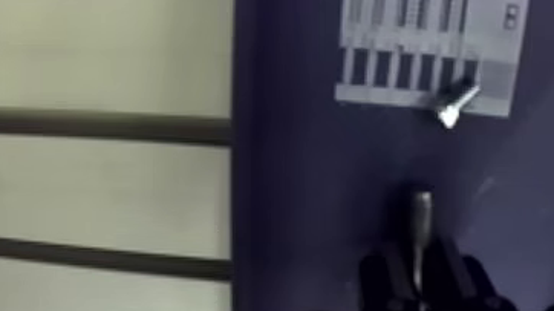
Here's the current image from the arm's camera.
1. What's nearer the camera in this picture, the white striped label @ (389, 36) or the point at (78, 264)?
white striped label @ (389, 36)
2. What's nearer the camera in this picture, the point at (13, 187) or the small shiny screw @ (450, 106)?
small shiny screw @ (450, 106)
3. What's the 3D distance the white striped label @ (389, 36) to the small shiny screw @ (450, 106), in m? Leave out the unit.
0.025
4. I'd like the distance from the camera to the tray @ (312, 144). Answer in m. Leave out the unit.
0.167
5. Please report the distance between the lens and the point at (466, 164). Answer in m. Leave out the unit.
0.166
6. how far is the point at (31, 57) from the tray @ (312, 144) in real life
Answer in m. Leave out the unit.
0.090
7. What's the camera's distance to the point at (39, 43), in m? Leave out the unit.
0.166
